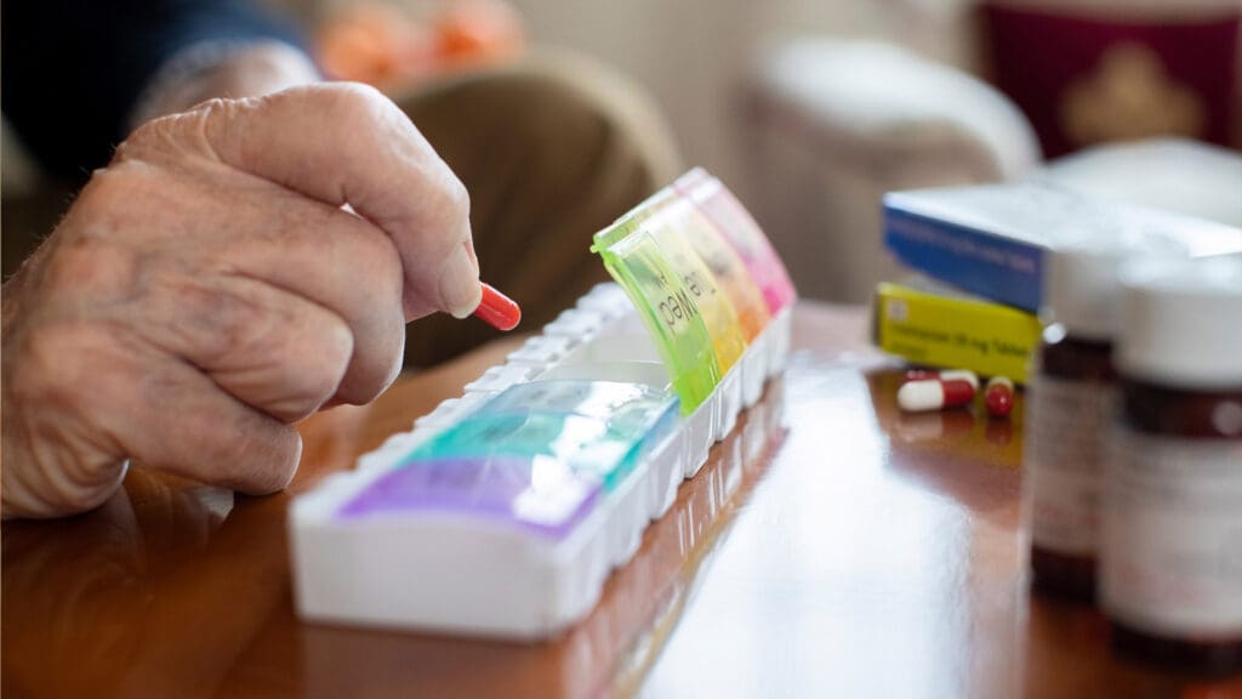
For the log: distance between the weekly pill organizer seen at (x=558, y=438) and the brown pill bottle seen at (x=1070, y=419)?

12.2 cm

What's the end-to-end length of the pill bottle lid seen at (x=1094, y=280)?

3.1 cm

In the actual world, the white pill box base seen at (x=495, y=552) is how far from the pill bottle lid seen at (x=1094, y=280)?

14.7 cm

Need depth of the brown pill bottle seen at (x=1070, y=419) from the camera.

47.2 cm

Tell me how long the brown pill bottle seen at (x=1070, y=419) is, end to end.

7.9 cm

